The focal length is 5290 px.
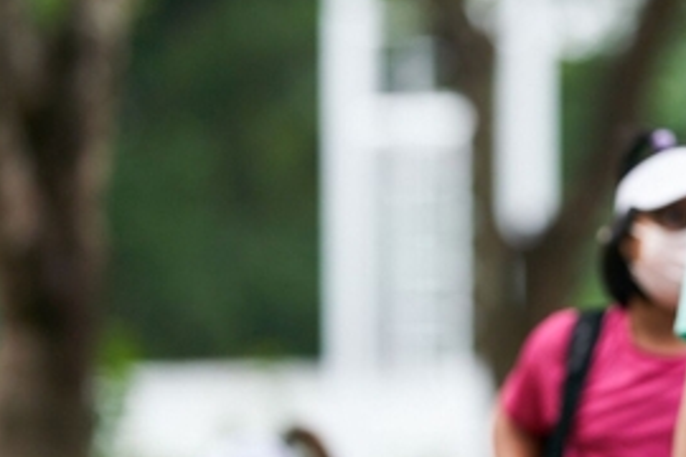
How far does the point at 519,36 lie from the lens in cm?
3373

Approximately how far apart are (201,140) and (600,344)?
175ft

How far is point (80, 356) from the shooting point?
20852 millimetres

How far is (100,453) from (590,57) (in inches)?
982

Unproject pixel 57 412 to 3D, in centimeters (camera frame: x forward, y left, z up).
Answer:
(2084, 112, -72)

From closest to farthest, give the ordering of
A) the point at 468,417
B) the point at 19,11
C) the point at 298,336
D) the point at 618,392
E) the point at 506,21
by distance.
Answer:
1. the point at 618,392
2. the point at 19,11
3. the point at 506,21
4. the point at 468,417
5. the point at 298,336

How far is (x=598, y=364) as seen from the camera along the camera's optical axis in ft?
34.1

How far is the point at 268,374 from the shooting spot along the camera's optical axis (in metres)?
32.6

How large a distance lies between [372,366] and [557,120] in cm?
488

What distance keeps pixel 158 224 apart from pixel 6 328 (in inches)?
1640

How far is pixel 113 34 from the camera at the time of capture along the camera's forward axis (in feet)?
65.8

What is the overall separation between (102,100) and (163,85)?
1692 inches

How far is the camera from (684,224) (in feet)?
32.9

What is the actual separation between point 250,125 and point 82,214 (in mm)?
43254

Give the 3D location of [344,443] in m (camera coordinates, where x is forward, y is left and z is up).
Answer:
(42.71, -0.01, -1.73)

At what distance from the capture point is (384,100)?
5745 centimetres

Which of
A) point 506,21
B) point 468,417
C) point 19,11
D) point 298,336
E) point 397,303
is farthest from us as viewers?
point 298,336

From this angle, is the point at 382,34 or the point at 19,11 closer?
the point at 19,11

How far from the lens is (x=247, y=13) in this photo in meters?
63.1

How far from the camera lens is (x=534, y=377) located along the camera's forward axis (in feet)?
34.6

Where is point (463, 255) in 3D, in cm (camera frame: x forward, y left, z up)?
(5492, -125, -28)

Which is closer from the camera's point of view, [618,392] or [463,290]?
[618,392]
